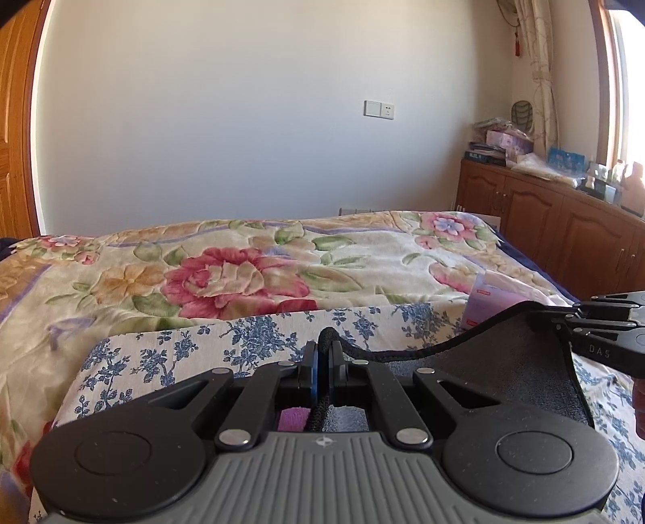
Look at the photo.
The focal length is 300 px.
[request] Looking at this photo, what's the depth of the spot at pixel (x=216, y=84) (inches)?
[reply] 44.8 in
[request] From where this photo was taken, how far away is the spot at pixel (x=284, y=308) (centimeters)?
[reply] 43.1 cm
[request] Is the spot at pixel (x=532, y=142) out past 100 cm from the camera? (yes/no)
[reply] yes
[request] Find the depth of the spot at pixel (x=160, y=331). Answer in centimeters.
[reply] 34.8 cm
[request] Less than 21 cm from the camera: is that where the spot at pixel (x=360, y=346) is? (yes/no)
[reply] no
